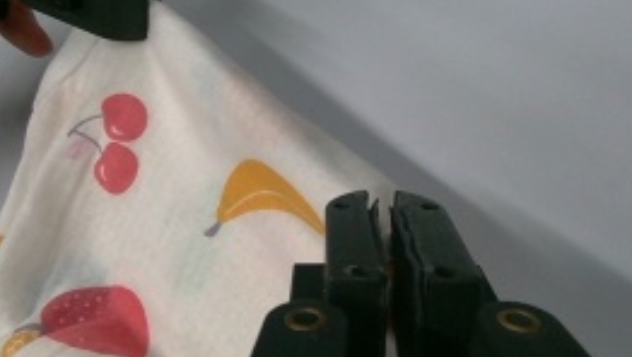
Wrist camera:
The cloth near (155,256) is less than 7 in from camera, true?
Yes.
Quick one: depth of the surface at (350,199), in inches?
Around 3.7 in.
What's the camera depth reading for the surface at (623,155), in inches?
Around 5.1 in.
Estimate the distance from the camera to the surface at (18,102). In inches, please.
Around 10.8 in.
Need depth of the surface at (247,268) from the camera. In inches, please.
Around 4.5 in.
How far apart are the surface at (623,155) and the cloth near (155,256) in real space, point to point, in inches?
Around 4.8 in.
